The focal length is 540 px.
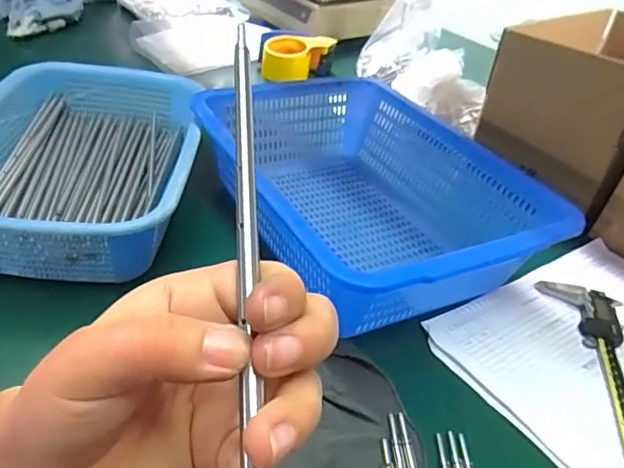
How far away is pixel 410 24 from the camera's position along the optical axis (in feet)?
3.036

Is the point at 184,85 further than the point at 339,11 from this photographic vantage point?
No

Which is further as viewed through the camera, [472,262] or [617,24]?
[617,24]

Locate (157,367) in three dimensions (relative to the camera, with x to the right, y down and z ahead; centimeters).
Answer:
(-4.5, 3.9, 15.4)

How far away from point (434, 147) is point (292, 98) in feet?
0.590

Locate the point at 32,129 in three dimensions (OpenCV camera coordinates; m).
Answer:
(-0.329, -0.124, 0.599)

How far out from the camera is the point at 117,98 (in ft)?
2.205

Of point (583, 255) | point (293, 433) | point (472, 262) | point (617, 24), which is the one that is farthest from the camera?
point (617, 24)

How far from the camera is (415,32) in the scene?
0.933m

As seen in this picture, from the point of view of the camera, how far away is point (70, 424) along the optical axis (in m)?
0.156

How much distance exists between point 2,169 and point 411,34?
2.273ft

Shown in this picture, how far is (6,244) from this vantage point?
0.440m

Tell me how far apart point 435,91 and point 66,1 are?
68.7 centimetres

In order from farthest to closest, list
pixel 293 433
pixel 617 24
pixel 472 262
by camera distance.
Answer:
pixel 617 24 > pixel 472 262 > pixel 293 433

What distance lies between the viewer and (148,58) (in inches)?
34.97

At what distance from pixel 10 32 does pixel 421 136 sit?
70.6 centimetres

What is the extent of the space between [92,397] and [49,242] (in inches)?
12.86

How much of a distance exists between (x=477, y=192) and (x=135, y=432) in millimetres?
507

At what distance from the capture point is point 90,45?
91.9 cm

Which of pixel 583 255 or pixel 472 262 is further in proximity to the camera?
pixel 583 255

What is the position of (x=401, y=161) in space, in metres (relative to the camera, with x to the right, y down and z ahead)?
(0.110, -0.092, 0.684)

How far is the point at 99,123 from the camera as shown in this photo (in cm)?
66.2

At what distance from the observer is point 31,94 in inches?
24.24
